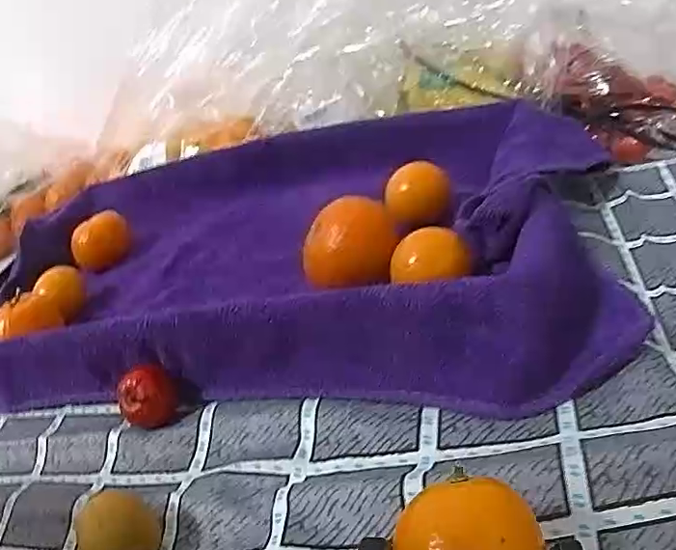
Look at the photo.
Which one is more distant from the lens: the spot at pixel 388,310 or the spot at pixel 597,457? For the spot at pixel 388,310 versus the spot at pixel 597,457, the deeper object is the spot at pixel 388,310.
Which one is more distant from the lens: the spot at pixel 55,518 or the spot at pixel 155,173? For the spot at pixel 55,518 versus the spot at pixel 155,173, the deeper object is the spot at pixel 155,173.
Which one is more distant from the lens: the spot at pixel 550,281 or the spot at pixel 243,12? For the spot at pixel 550,281 versus the spot at pixel 243,12, the deeper object is the spot at pixel 243,12.
